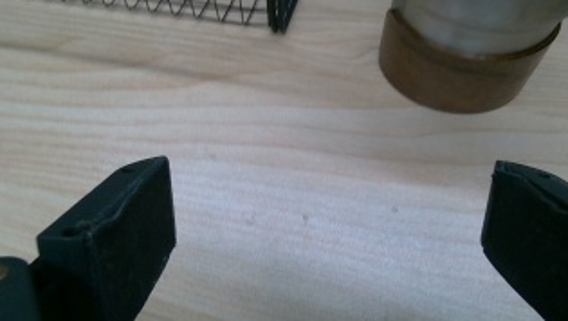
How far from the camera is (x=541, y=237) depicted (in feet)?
0.237

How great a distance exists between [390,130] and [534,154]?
58mm

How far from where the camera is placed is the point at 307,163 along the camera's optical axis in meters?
0.156

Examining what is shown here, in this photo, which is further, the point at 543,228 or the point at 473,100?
the point at 473,100

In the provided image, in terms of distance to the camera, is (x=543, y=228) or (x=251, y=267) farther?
(x=251, y=267)

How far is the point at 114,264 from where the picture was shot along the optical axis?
2.65 inches

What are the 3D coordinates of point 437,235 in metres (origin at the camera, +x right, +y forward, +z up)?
(0.055, 0.137, -0.027)

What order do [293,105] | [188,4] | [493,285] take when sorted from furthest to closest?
1. [188,4]
2. [293,105]
3. [493,285]

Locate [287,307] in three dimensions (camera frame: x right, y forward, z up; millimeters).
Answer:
(1, 126, -48)

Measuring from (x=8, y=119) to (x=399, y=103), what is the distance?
17.3cm

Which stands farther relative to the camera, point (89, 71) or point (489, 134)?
point (89, 71)

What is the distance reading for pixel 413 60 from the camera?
15.8 centimetres

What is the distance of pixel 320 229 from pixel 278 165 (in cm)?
3.2

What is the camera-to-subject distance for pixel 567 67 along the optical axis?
0.180 m

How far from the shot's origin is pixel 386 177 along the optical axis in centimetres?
15.1

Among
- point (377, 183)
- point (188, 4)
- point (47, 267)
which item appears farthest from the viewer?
point (188, 4)

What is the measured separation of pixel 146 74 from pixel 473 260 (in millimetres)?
160

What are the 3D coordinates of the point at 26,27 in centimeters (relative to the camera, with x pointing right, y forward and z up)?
(-13.7, 21.2, 7.1)

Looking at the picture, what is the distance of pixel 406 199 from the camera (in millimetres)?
146

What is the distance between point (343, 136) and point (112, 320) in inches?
4.59

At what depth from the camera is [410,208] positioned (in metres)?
0.143

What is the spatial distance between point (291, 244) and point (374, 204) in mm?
34

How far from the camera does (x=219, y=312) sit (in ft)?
0.414
